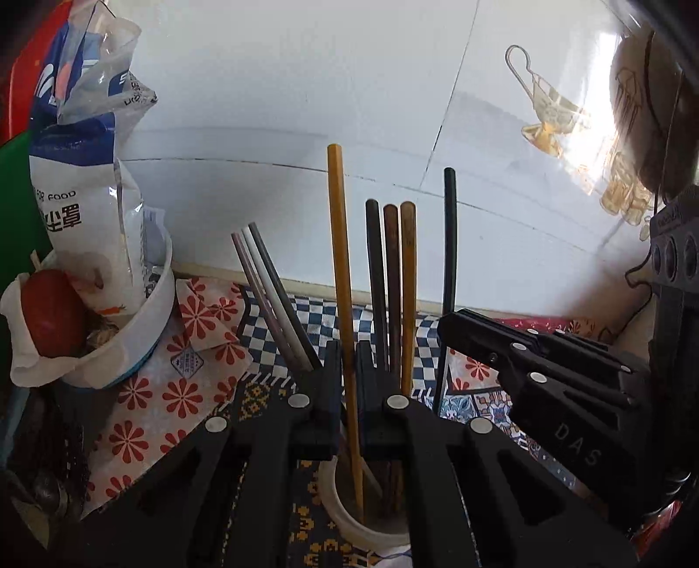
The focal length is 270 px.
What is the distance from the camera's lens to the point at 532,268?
0.269 m

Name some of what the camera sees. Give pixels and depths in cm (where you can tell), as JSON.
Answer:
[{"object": "white round ceramic holder", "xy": [349, 520]}, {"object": "red apple", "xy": [52, 312]}, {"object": "long yellow-ochre chopstick", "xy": [342, 278]}, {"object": "white bowl", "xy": [131, 346], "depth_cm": 14.5}, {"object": "plastic bag", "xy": [88, 210]}, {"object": "white tiled wall", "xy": [284, 88], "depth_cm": 15.8}]

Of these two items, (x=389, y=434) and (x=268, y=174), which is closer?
(x=389, y=434)

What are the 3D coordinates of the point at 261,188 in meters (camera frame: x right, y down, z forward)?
(-0.078, -0.082, 0.217)

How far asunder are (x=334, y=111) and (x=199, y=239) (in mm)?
188

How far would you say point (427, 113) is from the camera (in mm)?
170

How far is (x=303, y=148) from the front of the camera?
193mm

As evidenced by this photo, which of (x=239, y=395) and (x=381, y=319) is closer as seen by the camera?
(x=381, y=319)

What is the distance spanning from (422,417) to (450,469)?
0.021 metres

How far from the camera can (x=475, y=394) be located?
0.273 meters

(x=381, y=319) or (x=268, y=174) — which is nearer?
(x=381, y=319)

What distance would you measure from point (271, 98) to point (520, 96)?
199mm

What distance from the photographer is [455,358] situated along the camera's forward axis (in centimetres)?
30.6

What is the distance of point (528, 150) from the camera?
0.178 meters

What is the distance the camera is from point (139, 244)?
143 mm

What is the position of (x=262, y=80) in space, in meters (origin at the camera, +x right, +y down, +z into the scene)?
(-0.066, -0.151, 0.152)

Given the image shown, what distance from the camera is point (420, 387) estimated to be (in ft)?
0.885

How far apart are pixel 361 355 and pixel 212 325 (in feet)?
0.587
